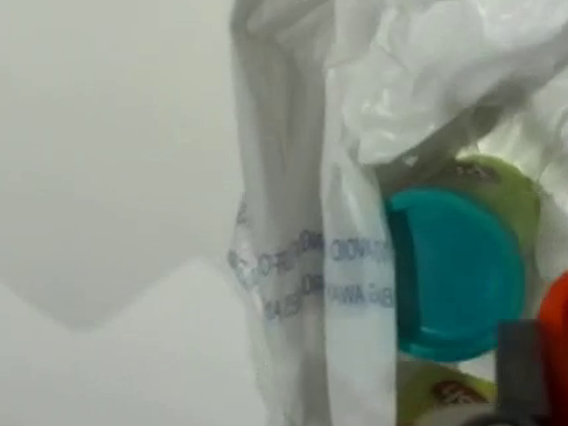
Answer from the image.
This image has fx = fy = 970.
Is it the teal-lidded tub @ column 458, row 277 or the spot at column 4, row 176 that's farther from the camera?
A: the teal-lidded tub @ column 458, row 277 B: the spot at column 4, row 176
B

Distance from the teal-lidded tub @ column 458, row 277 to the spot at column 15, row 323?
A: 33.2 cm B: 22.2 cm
B

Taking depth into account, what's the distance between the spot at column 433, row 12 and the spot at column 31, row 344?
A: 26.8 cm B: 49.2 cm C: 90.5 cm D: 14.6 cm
A

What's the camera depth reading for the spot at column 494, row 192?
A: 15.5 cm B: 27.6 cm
B

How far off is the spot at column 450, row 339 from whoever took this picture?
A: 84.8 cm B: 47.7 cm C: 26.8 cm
C

